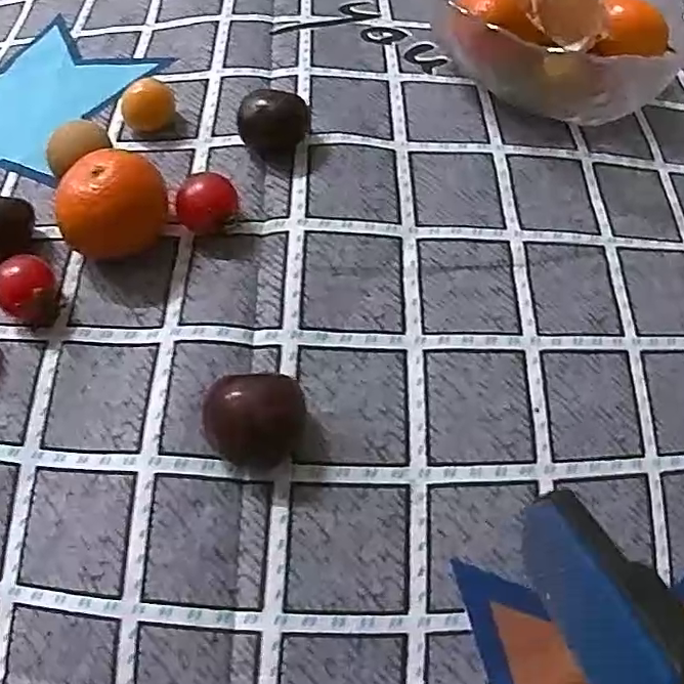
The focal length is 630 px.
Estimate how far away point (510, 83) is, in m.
0.221
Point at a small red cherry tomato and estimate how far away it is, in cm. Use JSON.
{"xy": [207, 200], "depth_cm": 20.7}
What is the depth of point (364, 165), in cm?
23.1
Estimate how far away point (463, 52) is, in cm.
22.8
